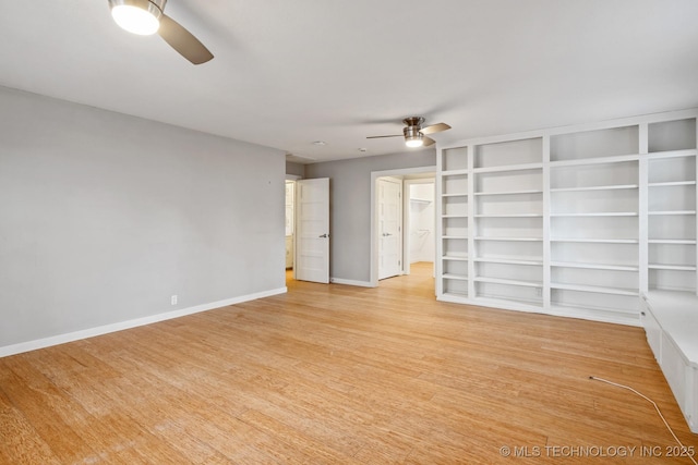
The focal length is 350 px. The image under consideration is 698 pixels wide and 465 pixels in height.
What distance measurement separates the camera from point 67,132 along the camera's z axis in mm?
3646

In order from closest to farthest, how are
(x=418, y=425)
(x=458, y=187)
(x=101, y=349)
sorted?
1. (x=418, y=425)
2. (x=101, y=349)
3. (x=458, y=187)

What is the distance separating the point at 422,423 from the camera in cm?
219

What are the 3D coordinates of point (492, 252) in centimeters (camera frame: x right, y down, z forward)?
(225, 31, 542)

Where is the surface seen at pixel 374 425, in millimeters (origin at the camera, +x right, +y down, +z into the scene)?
(161, 1213, 2170)

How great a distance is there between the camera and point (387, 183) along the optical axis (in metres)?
7.74

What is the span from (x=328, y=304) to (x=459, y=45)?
3.92m

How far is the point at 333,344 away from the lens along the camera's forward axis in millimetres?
3594

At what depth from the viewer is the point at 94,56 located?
8.80ft

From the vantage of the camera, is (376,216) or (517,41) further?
(376,216)

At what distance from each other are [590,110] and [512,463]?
3.86 metres

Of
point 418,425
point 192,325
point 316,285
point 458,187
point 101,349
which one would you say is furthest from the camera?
point 316,285

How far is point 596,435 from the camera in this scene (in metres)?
2.06

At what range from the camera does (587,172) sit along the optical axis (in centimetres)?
464

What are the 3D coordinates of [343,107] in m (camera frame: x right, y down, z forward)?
(-0.07, -1.40, 3.85)

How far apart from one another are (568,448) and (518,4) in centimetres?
257

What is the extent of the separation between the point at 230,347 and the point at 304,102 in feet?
8.79

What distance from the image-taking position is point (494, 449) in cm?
194

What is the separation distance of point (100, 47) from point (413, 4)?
2266mm

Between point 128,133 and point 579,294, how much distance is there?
6179 millimetres

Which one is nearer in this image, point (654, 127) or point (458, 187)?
point (654, 127)

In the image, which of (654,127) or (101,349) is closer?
(101,349)

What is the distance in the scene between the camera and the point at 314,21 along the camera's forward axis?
2229 millimetres
